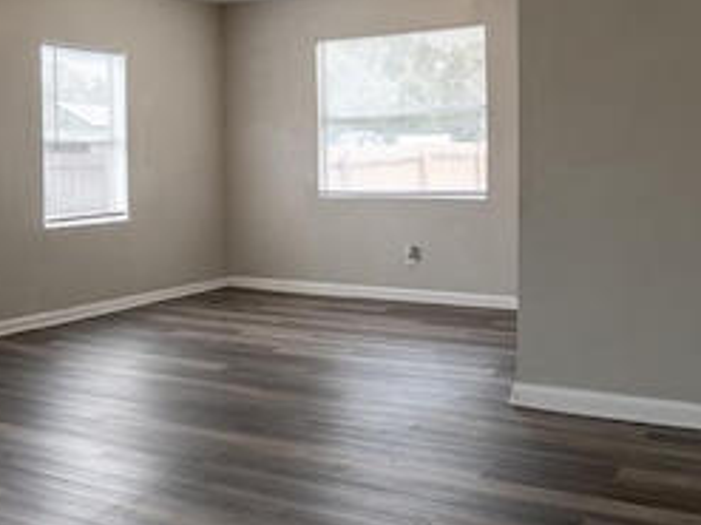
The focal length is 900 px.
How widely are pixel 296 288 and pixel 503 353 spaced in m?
2.85

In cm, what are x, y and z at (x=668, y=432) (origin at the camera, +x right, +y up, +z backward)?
(127, -69, -419)

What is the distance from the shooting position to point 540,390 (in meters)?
4.50

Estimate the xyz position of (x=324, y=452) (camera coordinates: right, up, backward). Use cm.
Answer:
(-13, -75, -372)

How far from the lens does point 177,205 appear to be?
304 inches

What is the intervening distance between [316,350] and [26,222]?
88.8 inches

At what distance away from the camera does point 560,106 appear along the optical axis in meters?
4.35

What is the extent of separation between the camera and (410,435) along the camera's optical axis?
3993 mm

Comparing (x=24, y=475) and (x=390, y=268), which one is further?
(x=390, y=268)

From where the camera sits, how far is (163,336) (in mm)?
6003

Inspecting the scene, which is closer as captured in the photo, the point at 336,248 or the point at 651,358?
the point at 651,358

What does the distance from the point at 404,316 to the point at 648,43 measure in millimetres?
3169

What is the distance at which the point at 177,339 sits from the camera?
19.4ft

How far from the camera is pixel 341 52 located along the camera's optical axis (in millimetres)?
7780

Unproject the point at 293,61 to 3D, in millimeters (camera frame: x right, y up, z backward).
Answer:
(-518, 1786, -7908)

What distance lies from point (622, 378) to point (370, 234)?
11.9ft

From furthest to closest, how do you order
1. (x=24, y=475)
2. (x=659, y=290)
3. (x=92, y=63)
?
(x=92, y=63) → (x=659, y=290) → (x=24, y=475)

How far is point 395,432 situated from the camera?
159 inches

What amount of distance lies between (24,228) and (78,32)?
5.19 feet

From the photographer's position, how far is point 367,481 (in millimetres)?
3421

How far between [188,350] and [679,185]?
114 inches

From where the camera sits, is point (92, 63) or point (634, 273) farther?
point (92, 63)

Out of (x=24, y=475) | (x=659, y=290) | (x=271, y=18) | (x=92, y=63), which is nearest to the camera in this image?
(x=24, y=475)
